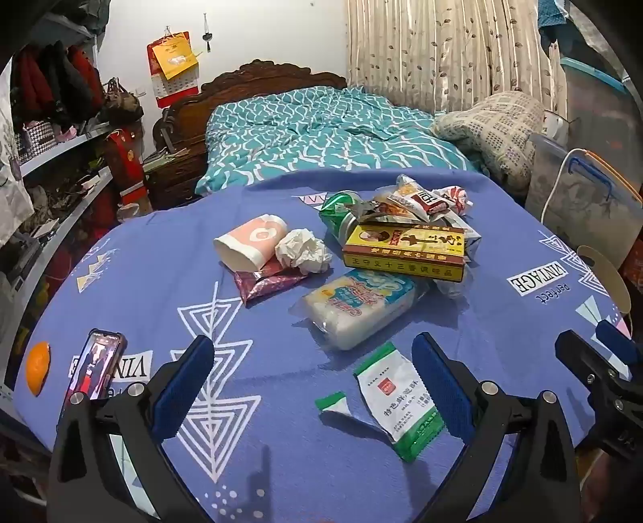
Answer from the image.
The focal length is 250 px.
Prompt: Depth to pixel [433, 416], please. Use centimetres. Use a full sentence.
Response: From where the picture was taken, pixel [433, 416] is about 15.5 centimetres away.

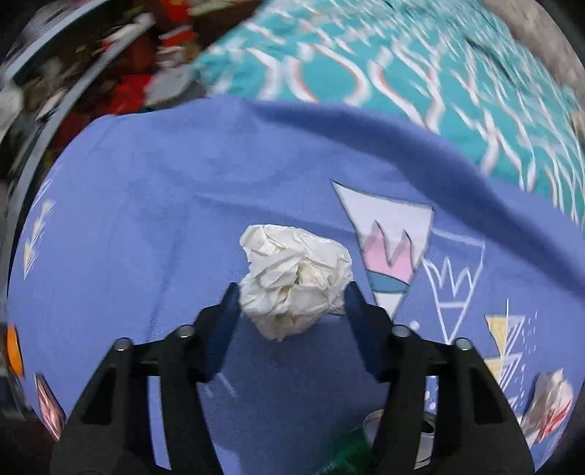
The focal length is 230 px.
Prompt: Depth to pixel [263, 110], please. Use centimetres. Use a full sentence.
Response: From where the picture was taken, pixel [263, 110] is about 19.5 centimetres away.

